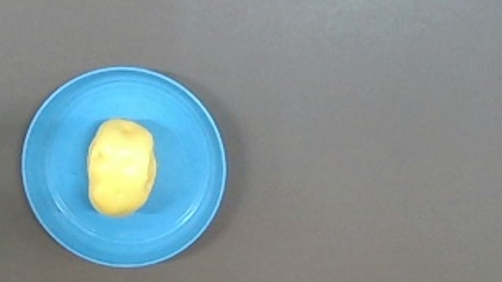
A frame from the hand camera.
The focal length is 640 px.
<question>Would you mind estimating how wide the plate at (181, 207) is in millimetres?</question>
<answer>199</answer>
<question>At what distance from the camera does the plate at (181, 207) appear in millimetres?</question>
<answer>636</answer>
